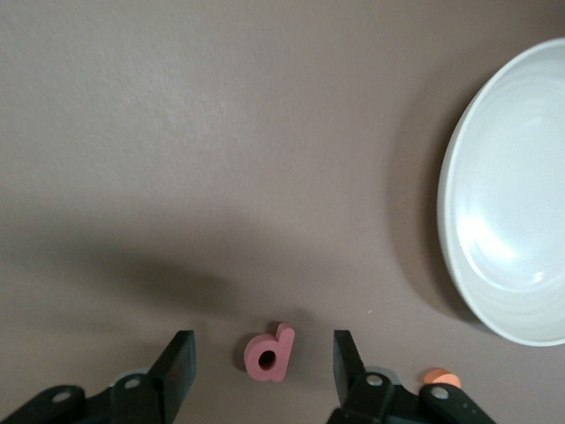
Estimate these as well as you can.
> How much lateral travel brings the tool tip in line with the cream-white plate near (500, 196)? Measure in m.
0.16m right to line up with the cream-white plate near (500, 196).
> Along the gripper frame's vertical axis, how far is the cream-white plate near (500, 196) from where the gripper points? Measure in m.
The up/down move of the end effector in its own frame that lines it up with the cream-white plate near (500, 196) is 0.07m up.
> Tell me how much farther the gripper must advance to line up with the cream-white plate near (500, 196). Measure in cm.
Something like 7cm.
